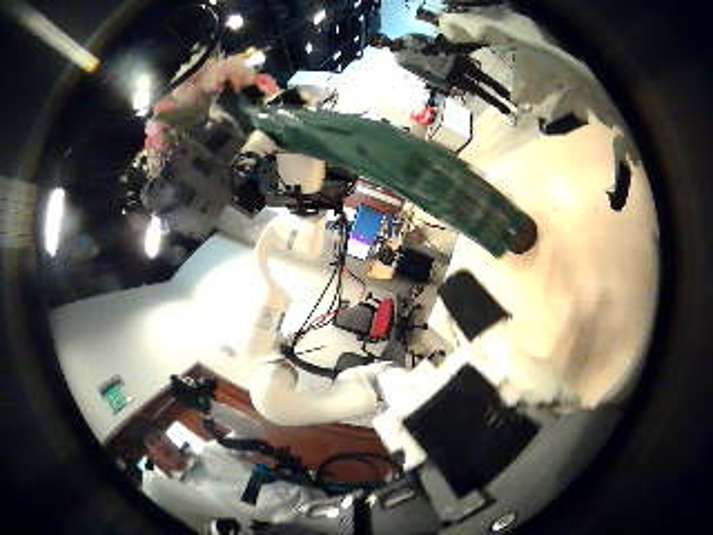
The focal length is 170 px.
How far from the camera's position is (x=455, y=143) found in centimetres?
205.4

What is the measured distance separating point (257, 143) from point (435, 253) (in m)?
1.568

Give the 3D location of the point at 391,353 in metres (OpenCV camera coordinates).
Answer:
(0.355, 0.814, 1.397)

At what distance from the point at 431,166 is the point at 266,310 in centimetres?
34.1

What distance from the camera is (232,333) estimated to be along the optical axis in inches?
60.35

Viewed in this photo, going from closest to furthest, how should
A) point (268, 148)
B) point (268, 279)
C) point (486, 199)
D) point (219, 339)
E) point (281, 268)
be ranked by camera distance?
1. point (486, 199)
2. point (268, 148)
3. point (268, 279)
4. point (219, 339)
5. point (281, 268)

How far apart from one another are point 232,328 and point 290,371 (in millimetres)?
1822

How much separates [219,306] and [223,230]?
4.675ft

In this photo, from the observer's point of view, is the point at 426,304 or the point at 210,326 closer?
the point at 210,326

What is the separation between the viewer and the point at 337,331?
7.074 ft

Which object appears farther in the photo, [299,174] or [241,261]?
[241,261]

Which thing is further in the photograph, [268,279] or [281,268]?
[281,268]

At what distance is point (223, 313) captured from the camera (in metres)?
1.668

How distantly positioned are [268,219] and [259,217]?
164mm

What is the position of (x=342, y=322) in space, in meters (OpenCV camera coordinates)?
(-0.130, 0.769, 2.145)

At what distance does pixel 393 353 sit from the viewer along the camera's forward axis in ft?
4.470

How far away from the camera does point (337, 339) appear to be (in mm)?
2058

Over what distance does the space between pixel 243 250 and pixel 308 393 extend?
2889 mm

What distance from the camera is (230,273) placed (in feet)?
6.969

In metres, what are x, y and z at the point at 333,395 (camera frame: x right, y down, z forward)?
(-0.040, 0.280, 0.299)

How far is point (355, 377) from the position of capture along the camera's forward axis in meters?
0.368

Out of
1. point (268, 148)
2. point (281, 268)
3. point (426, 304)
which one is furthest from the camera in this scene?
point (281, 268)

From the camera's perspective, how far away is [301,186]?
0.155 metres
